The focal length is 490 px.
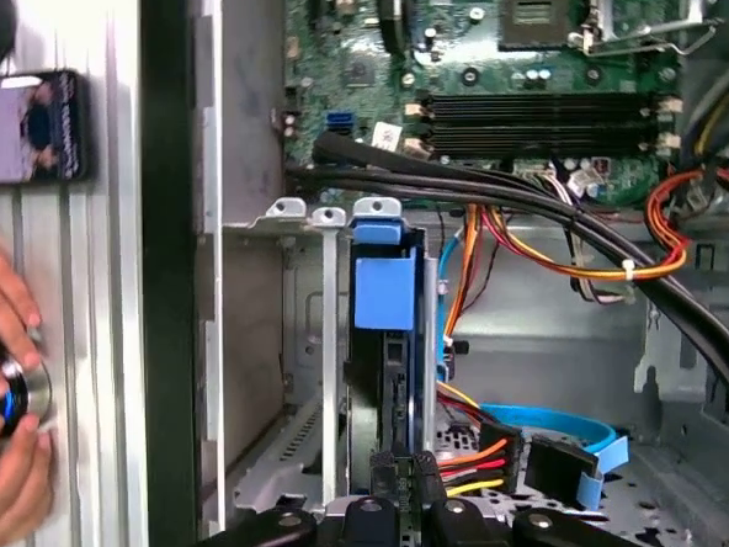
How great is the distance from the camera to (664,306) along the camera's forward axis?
0.728 feet

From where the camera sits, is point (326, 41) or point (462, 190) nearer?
point (462, 190)

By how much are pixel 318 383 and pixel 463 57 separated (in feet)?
0.78

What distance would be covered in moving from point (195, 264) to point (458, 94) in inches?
8.32

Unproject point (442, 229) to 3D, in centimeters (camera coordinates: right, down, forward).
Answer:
(4.9, -2.7, 30.2)

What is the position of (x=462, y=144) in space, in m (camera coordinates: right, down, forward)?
(0.061, -0.080, 0.305)

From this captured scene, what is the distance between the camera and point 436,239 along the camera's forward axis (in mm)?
298

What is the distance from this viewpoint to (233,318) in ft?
0.81

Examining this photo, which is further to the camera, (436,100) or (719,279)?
(436,100)

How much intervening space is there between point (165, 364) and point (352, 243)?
0.262 ft

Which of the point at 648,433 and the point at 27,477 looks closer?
the point at 648,433

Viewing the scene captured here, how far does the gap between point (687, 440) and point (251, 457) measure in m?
0.25

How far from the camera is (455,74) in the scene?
1.011 ft

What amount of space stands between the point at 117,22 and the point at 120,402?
0.28 meters

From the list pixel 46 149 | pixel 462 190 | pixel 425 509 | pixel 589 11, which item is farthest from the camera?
pixel 46 149

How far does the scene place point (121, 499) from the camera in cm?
37.1

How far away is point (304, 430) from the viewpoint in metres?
0.28

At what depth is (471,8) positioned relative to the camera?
30.6 cm

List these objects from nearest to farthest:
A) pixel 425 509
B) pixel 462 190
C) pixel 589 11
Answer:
pixel 425 509
pixel 462 190
pixel 589 11

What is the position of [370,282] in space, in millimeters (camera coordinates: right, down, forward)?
(2, 3, 179)

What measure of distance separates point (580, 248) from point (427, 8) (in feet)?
0.59

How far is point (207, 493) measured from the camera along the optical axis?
180 mm

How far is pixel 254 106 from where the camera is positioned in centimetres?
27.9
